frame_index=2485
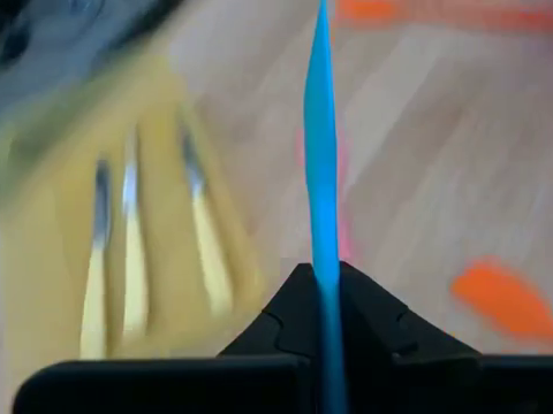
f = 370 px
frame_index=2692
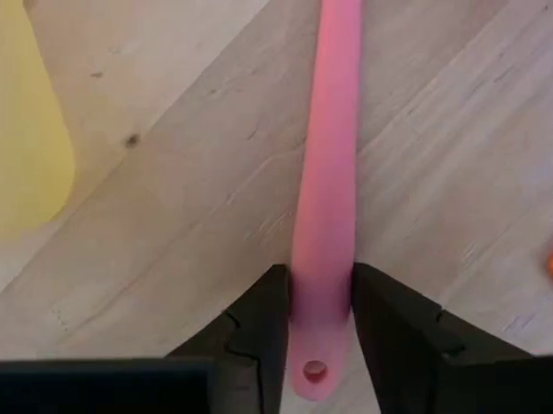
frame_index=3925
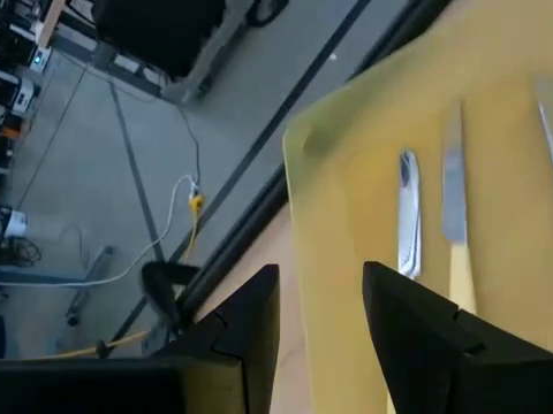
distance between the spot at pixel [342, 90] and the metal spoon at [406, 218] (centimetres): 10
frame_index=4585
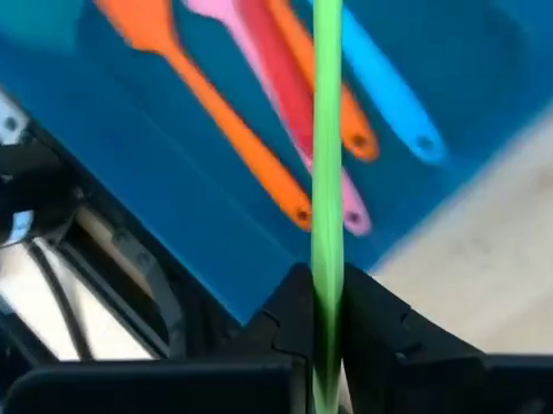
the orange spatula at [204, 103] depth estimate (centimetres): 24
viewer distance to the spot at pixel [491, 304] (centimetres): 21
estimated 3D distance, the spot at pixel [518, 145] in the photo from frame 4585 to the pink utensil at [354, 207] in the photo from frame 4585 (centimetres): 9
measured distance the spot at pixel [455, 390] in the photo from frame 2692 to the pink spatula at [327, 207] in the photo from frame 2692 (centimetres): 6
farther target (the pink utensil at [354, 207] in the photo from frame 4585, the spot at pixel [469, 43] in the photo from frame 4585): pink utensil at [354, 207] in the photo from frame 4585
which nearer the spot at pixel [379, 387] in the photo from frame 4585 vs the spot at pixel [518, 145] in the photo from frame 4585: spot at pixel [379, 387] in the photo from frame 4585
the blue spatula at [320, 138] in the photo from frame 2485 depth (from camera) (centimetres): 11
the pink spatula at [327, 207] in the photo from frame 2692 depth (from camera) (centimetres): 10
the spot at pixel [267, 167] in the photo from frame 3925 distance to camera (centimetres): 174
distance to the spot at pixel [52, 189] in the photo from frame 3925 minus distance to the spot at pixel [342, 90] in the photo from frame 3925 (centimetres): 386
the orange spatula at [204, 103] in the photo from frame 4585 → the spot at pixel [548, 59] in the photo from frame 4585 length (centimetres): 19
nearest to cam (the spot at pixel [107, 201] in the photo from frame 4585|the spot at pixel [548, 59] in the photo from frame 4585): spot at pixel [548, 59] in the photo from frame 4585
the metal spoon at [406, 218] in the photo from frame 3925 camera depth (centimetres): 28
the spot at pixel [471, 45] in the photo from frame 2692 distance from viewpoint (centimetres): 10
